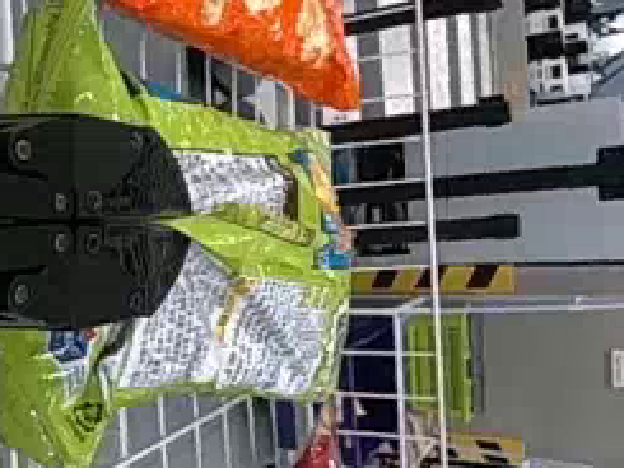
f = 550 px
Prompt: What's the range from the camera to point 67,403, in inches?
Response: 7

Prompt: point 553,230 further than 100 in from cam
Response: No.

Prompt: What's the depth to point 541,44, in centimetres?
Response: 815

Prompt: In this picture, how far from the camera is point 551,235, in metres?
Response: 1.84

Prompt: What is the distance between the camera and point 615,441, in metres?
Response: 1.72

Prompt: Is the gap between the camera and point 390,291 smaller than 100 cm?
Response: No.

